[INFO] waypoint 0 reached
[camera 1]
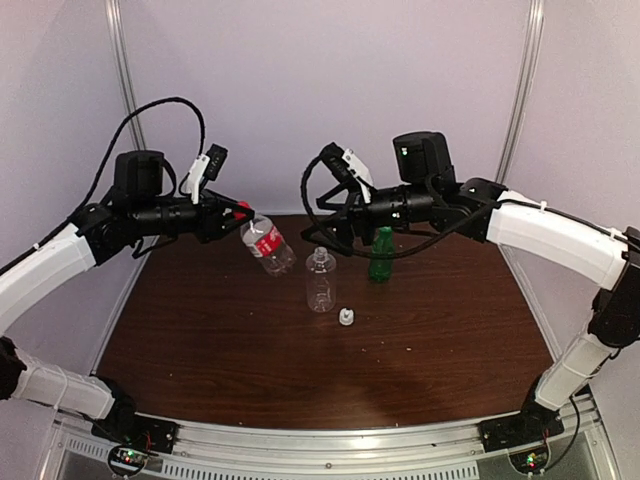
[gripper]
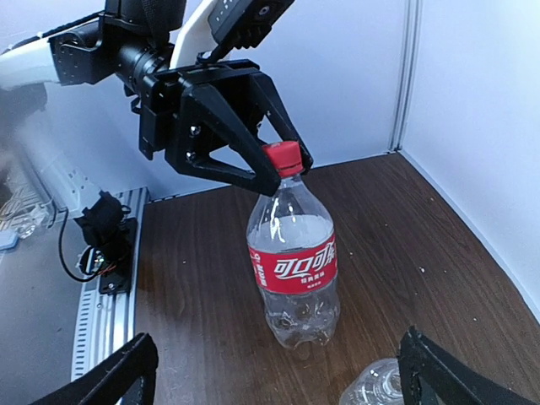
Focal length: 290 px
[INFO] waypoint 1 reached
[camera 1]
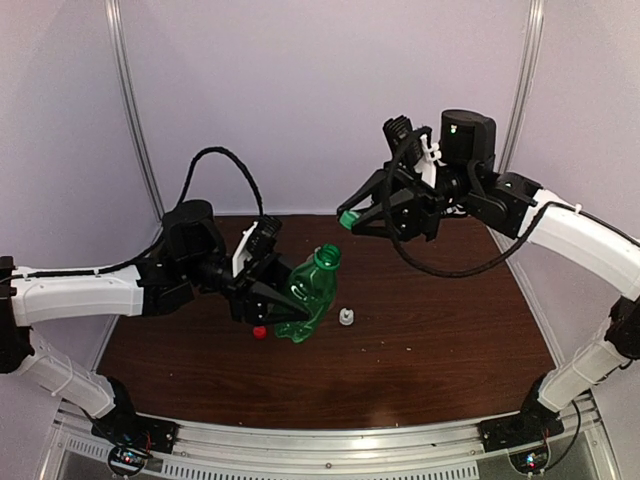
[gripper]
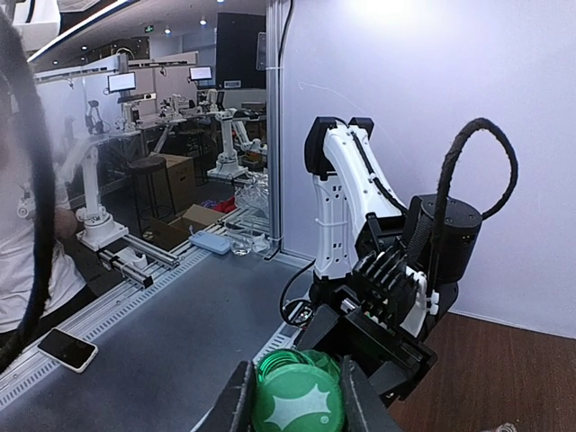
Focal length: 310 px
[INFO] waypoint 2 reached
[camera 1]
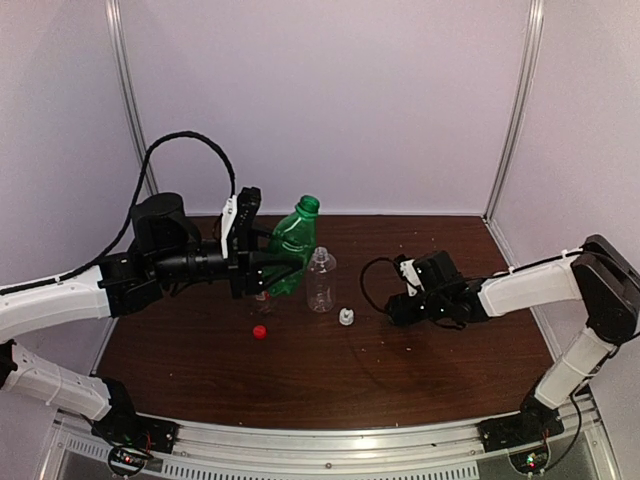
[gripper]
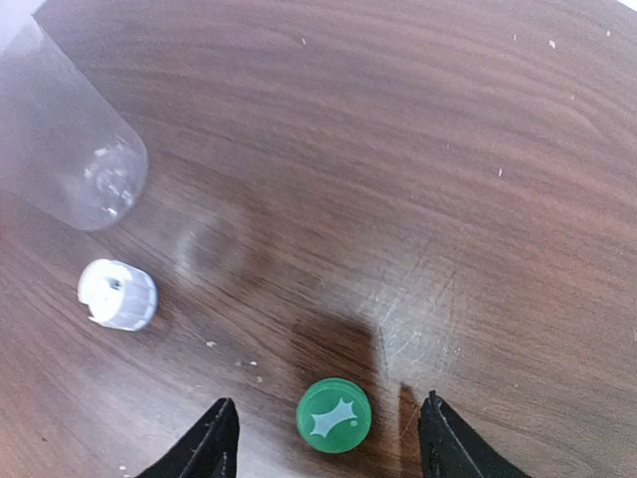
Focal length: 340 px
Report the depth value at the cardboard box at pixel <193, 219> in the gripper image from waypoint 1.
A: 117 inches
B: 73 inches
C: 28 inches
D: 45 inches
B
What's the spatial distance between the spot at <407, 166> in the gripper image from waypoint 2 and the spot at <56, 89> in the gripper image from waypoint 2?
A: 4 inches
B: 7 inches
B
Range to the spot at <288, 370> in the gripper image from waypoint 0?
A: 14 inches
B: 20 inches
A
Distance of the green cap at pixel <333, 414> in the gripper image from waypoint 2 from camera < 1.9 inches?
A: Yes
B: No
B
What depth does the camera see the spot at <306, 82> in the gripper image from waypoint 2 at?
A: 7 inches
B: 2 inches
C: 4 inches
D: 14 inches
A
